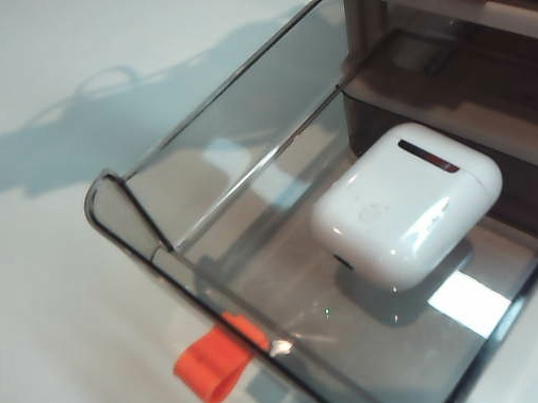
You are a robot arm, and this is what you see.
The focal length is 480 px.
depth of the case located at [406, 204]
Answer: Roughly 14.4 cm from the viewpoint.
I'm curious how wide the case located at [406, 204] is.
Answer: I'd estimate 5.2 cm.
